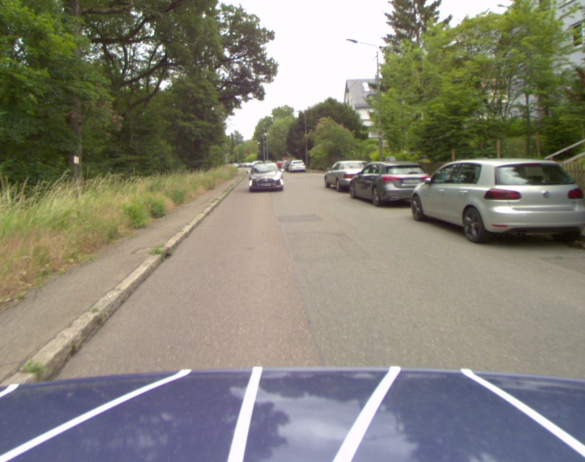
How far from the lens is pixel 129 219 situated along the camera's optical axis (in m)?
9.25

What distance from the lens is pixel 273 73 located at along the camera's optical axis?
4155cm

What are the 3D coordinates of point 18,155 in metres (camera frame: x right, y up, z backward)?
(-9.37, 2.51, -12.90)

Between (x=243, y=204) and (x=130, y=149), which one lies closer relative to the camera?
(x=243, y=204)

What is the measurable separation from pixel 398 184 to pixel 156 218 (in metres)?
7.14

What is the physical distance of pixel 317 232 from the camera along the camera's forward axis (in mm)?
9655

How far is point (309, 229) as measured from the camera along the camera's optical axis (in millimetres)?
10002

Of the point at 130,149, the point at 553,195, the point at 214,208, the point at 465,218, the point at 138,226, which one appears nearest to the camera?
the point at 553,195

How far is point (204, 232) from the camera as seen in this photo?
976 cm

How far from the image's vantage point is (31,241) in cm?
586

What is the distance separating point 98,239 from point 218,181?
1975 cm

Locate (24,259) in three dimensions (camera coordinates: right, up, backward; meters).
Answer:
(-3.48, -0.37, -5.12)

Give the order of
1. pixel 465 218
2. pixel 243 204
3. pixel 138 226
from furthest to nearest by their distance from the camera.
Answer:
pixel 243 204
pixel 138 226
pixel 465 218

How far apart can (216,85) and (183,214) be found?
32.3m

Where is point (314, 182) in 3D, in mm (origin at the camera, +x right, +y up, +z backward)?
(1387, 3314, -27499)

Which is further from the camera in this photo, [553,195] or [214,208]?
[214,208]

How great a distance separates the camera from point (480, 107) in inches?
622

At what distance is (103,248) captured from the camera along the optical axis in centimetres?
742

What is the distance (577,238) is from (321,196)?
11726 mm

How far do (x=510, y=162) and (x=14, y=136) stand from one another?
688 inches

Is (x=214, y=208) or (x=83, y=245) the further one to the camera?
(x=214, y=208)

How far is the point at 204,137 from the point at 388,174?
2634cm

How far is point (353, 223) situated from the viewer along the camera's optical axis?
10.8m
